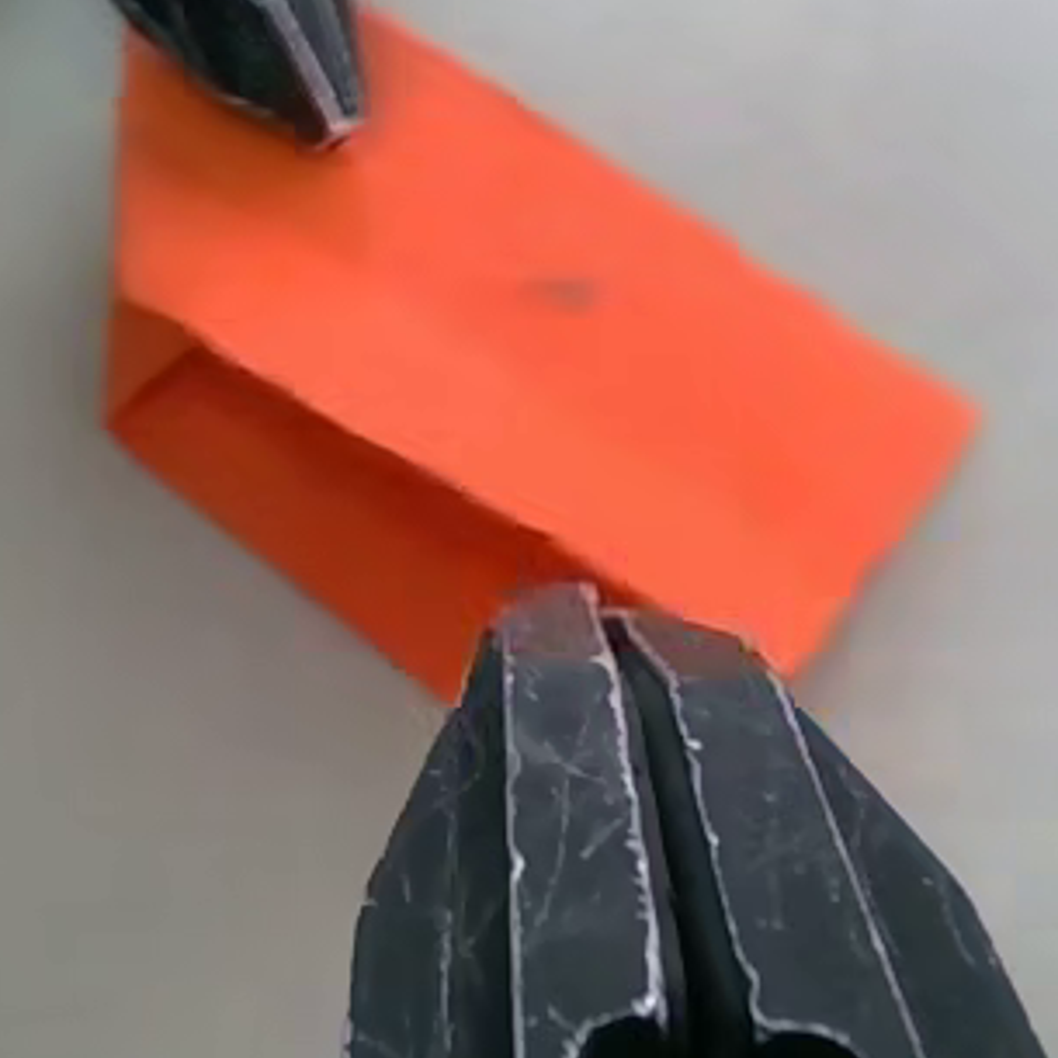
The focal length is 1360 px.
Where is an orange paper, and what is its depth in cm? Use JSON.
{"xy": [459, 372], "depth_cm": 15.2}
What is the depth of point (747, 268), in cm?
17.0
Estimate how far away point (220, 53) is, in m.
0.17
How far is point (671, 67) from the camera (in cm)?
18.9
